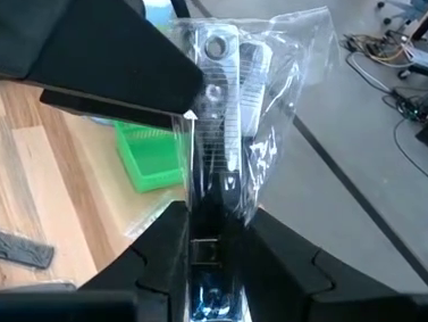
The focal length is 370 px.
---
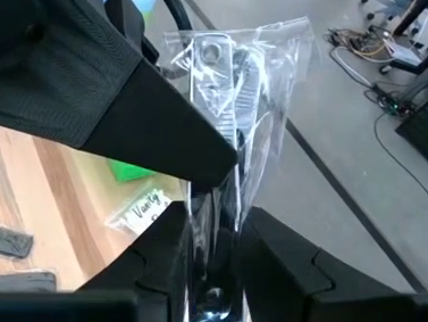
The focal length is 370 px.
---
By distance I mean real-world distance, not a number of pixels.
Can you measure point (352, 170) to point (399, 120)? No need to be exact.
Approximately 916 millimetres

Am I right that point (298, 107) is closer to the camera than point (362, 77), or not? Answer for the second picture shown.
Yes

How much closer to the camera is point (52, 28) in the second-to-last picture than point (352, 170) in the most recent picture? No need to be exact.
2241 millimetres

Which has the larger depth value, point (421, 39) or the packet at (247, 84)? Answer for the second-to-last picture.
Point (421, 39)

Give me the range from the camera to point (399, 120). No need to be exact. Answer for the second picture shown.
Approximately 2932 millimetres

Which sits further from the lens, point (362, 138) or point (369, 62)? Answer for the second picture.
Point (369, 62)

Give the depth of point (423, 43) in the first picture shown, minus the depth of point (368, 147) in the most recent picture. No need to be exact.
941 millimetres

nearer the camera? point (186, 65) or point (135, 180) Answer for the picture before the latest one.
Point (186, 65)

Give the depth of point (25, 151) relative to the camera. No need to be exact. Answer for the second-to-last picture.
Approximately 484 millimetres

